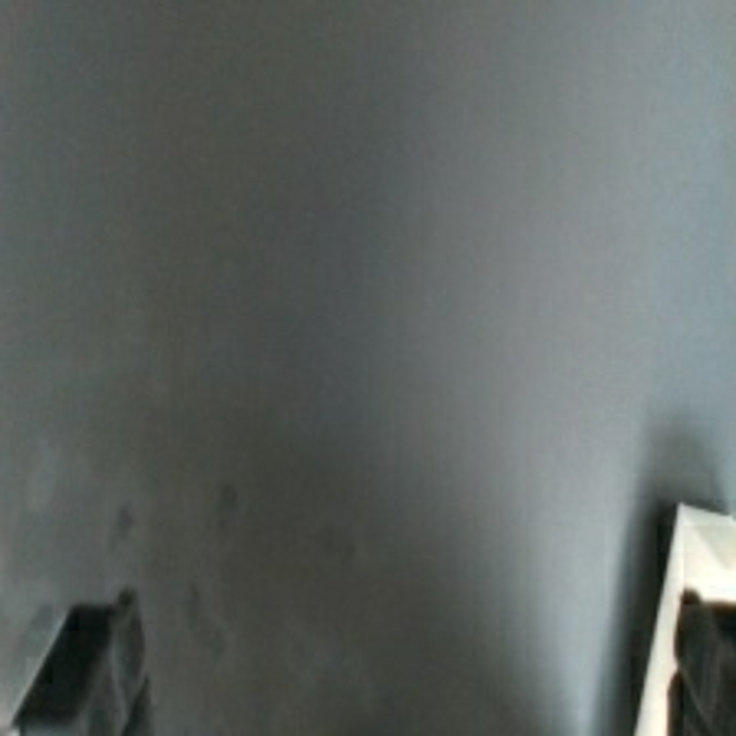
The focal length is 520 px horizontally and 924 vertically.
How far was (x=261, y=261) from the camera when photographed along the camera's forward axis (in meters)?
0.180

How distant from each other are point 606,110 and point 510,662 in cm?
12.0

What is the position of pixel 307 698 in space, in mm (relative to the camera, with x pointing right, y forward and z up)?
(-26, 207, -75)

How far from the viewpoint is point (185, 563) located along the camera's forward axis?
0.197 metres

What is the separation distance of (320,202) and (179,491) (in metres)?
0.080

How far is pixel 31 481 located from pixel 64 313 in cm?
4.0

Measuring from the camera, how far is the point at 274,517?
0.195m

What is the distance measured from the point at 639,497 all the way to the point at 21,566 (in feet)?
0.764

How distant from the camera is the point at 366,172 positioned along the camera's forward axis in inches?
6.90

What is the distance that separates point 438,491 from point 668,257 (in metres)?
0.092

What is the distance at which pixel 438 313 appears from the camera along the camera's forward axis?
0.600ft

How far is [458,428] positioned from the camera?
0.190m

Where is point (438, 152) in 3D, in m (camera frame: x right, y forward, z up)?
(0.022, 0.174, 0.040)

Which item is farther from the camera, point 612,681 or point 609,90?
point 612,681

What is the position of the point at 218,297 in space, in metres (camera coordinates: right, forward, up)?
(-0.054, 0.181, 0.013)

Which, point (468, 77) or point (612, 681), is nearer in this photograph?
point (468, 77)

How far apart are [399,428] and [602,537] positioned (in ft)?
0.265

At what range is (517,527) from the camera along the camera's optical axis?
0.196m

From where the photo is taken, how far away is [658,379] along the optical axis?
0.614 feet

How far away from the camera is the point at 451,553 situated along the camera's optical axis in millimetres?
197
